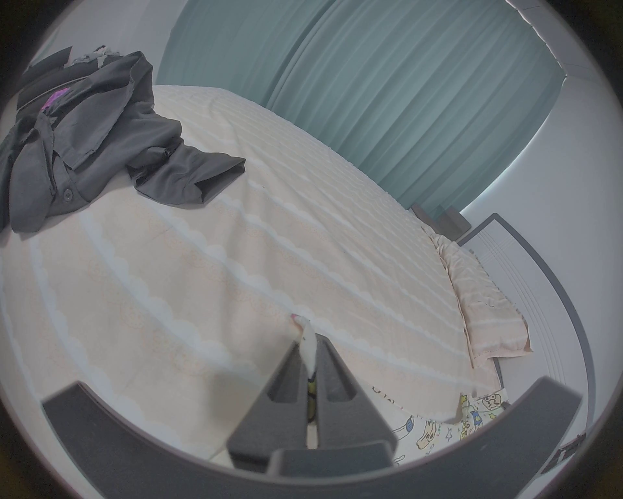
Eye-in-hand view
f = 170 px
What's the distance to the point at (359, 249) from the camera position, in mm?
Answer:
317 mm
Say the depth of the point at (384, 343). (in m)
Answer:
0.204 m
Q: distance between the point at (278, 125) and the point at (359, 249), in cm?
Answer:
70.9 cm
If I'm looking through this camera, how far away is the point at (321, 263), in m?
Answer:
0.236 m
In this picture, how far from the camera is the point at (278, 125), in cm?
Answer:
65.9 cm
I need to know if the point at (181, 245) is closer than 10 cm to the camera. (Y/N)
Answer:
N
